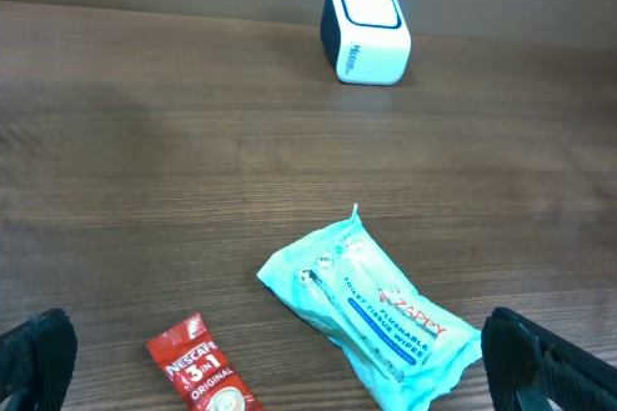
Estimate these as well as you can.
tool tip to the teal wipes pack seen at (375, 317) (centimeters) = 15.8
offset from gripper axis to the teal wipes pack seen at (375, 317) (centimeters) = 5.5 right; 10.1 down
